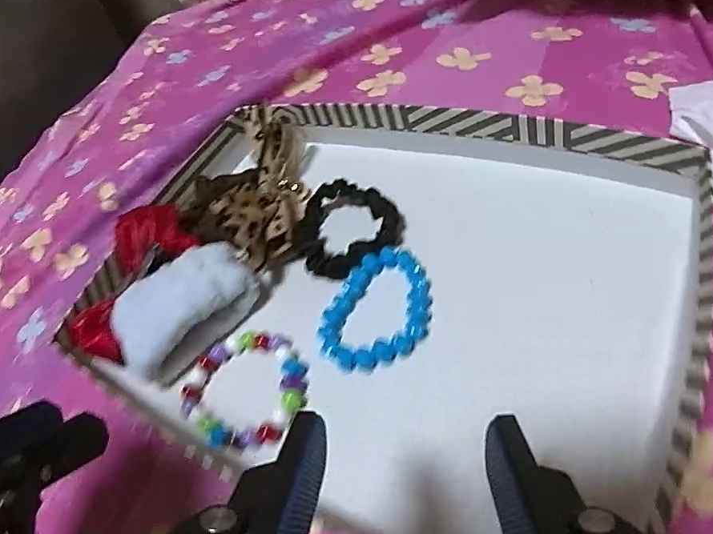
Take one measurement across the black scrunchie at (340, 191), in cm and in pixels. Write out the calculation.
Physical span ≈ 5.9 cm
Edge pixels: (298, 253), (386, 198)
Apparent span = sqrt((386 - 298)^2 + (253 - 198)^2) = 104 px
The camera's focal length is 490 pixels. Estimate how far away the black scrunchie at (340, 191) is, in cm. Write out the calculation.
Distance = focal length * physical span / apparent span = 490 * 5.9 / 104 = 27.8 cm
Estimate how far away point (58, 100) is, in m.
1.077
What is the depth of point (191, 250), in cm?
26.0
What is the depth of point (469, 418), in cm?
20.4
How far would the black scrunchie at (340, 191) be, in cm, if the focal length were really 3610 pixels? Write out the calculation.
Distance = focal length * physical span / apparent span = 3610 * 5.9 / 104 = 204.8 cm
